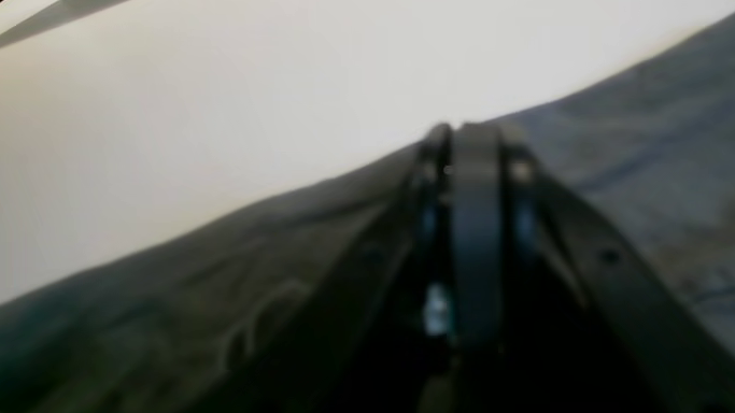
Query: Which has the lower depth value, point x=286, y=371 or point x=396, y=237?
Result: Point x=286, y=371 is closest.
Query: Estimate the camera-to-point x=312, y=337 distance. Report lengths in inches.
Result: 2.9 inches from the camera.
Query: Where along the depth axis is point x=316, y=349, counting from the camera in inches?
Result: 2.8 inches or so.
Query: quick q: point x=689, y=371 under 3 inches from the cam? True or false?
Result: true
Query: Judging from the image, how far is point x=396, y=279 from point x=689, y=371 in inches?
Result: I'd say 1.6 inches.
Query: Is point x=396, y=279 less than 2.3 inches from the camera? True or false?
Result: false
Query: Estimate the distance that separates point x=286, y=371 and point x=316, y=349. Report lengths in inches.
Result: roughly 0.2 inches
